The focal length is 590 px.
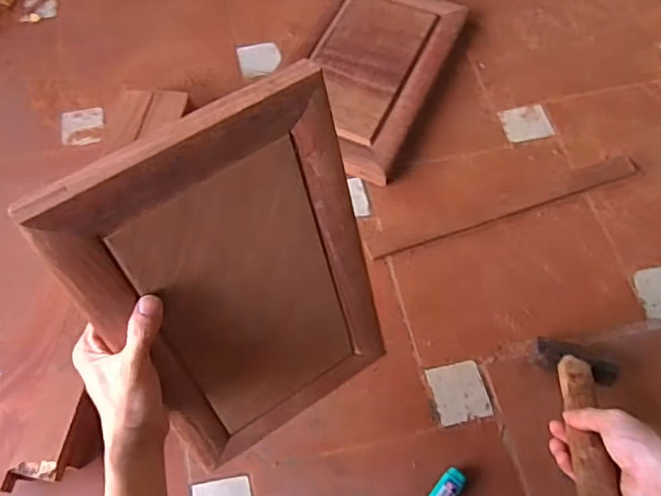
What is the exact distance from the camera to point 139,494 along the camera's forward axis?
0.434m

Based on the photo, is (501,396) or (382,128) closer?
(501,396)

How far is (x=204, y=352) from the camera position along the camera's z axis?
1.706ft

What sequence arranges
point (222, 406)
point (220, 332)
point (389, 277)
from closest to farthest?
1. point (220, 332)
2. point (222, 406)
3. point (389, 277)

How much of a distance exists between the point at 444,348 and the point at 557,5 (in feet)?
2.144

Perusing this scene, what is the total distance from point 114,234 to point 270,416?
0.303 meters

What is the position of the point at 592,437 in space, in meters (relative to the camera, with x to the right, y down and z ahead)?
(0.247, 0.179, 0.570)

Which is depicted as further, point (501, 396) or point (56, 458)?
point (501, 396)

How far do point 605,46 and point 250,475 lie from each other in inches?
33.48

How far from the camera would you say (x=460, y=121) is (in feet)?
3.046

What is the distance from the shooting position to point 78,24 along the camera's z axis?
1033mm

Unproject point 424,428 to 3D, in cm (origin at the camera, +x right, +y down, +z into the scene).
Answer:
(11.1, 21.6, 71.3)

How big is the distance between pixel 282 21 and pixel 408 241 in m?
0.473

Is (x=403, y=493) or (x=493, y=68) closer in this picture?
(x=403, y=493)

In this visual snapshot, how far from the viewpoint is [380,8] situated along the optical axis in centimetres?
100.1

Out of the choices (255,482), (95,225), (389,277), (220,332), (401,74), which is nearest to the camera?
(95,225)

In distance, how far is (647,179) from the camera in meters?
0.873

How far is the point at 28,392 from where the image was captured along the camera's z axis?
659 millimetres

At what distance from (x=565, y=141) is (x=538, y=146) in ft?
0.139

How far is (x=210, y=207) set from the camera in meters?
0.445

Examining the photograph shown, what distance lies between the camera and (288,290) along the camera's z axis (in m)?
0.542

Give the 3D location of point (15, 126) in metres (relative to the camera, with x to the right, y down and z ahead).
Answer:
(-0.495, -0.191, 0.904)

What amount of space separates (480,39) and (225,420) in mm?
761
